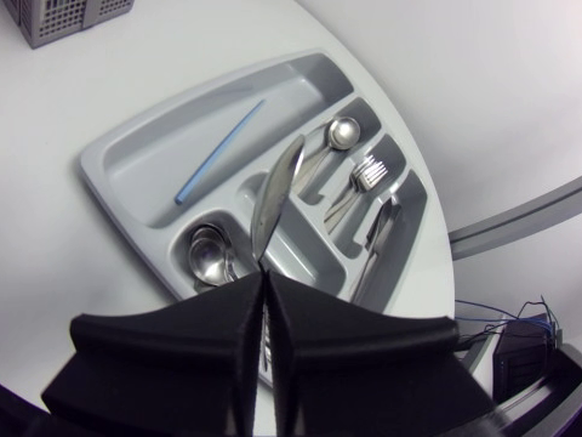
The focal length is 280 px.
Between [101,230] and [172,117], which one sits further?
[172,117]

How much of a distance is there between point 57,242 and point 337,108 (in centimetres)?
31.6

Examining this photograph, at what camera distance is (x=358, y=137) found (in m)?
0.380

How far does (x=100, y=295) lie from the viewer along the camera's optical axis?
156mm

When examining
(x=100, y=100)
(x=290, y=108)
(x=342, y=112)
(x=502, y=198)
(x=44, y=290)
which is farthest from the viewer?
(x=502, y=198)

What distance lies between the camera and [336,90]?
374 millimetres

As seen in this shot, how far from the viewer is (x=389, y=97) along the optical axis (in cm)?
63.3

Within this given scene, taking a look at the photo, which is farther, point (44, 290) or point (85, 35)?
point (85, 35)

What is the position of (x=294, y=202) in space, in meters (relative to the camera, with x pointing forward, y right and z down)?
(0.233, 0.003, -0.014)

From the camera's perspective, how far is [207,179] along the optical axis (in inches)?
9.33

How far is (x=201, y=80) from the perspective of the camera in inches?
10.63

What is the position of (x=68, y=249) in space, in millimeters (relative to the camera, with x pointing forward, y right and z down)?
(149, -158, 25)

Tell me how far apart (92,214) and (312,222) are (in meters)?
0.180

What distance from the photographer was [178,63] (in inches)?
10.08

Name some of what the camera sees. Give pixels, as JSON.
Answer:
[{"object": "spoon", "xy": [283, 183]}]

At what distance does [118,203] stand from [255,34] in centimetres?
35.3

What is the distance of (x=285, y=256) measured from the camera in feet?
0.830

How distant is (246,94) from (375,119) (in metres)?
0.194
